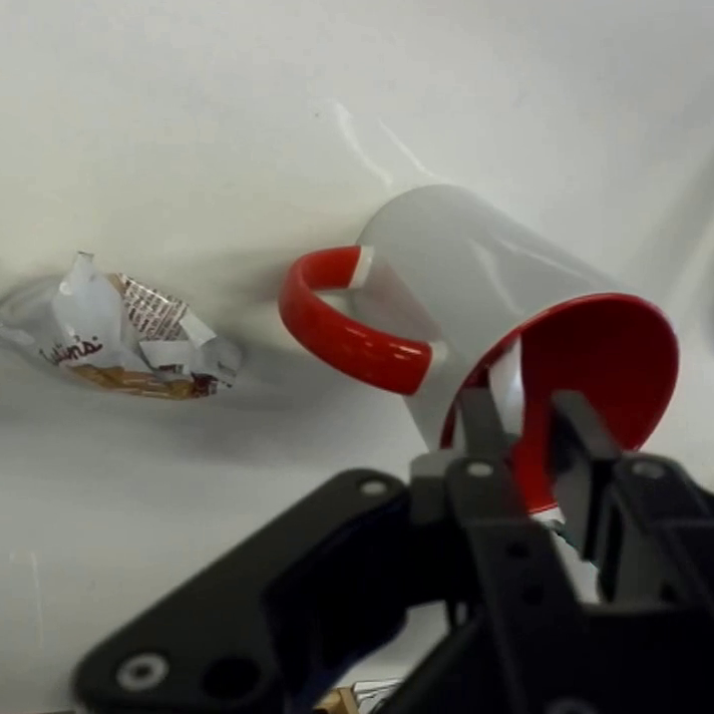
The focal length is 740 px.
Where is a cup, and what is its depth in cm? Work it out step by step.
Location: (463, 287)
Edges: (420, 430), (541, 237)
Size in pixels = √((541 − 420)² + (430 − 237)²) = 228 px
True size ≈ 8.0 cm
Distance from the camera = focal length × true size ÷ size in pixels = 740 × 8.0 ÷ 228 = 26.0 cm
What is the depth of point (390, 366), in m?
0.223
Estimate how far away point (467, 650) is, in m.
0.088
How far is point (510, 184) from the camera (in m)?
0.316
